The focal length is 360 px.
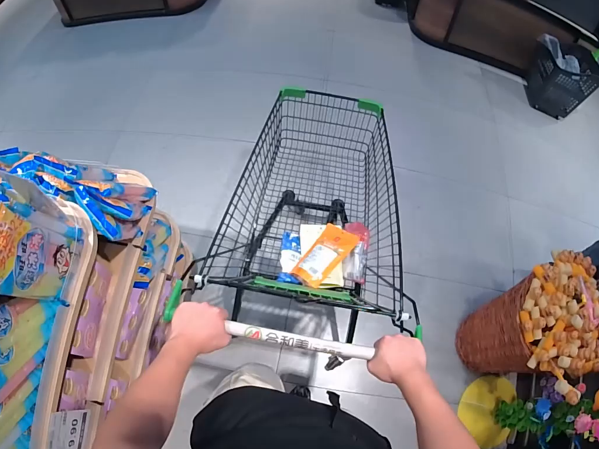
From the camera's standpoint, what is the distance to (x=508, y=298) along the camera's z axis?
118.2 centimetres

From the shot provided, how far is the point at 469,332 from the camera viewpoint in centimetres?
151.6

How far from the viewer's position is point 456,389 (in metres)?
1.518

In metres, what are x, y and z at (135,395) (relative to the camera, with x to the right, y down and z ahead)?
(-0.233, 0.243, 0.432)

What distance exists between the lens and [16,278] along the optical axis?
0.490 meters

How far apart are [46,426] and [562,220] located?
275.3 centimetres

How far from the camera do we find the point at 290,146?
1.314 meters

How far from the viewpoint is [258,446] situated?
407mm

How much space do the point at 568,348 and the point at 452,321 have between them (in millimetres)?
788

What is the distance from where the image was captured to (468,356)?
151.1 centimetres

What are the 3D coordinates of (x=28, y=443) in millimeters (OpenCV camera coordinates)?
(-557, 450, 479)

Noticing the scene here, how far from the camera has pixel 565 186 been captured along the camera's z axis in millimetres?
2055

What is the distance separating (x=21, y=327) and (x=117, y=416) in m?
0.350

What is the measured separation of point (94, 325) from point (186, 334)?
395 mm

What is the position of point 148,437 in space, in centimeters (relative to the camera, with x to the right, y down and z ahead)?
(-19.4, 27.9, 37.8)

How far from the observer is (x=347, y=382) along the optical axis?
5.148 ft

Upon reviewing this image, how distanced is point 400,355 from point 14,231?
73.6 cm
